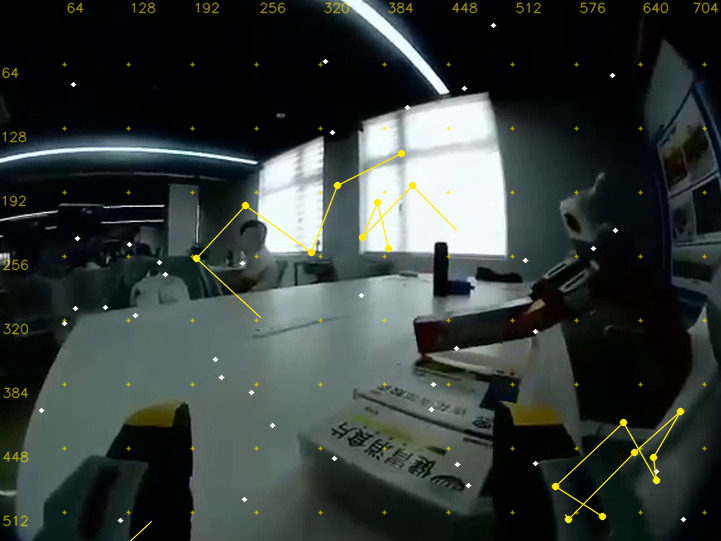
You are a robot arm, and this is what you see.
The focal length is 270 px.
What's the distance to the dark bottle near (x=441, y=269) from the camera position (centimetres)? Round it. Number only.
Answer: 109
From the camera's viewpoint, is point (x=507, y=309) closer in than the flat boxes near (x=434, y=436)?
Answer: no
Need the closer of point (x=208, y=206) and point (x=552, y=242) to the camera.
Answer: point (x=552, y=242)
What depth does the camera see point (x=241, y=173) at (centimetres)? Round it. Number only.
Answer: 501
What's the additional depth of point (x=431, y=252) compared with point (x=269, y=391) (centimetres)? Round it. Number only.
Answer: 244
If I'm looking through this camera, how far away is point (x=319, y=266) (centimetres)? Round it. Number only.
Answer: 331
